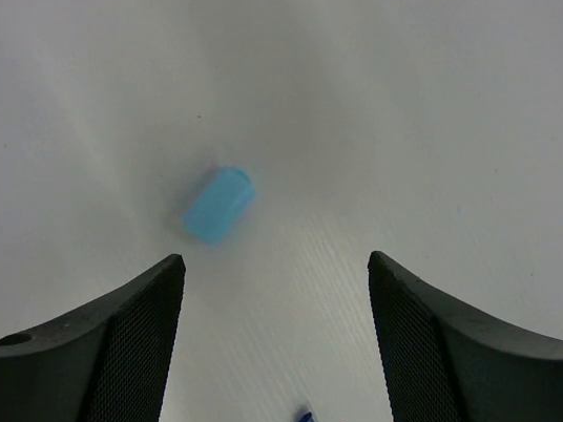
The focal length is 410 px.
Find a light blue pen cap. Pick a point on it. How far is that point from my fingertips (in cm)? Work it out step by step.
Where the fingertips would meet: at (273, 261), depth ~ 14.9 cm
Light blue pen cap: at (222, 203), depth ~ 21.8 cm
Forward = object depth - fingertip depth = 21.8 - 14.9 = 6.9 cm
Right of the fingertips ~ -2.8 cm
Down from the fingertips ~ -2.2 cm
Straight-line distance = sqrt(forward**2 + right**2 + down**2) = sqrt(6.9**2 + (-2.8)**2 + (-2.2)**2) = 7.8 cm
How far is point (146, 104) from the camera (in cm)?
22.6
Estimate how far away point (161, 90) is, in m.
0.228
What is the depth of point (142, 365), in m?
0.104
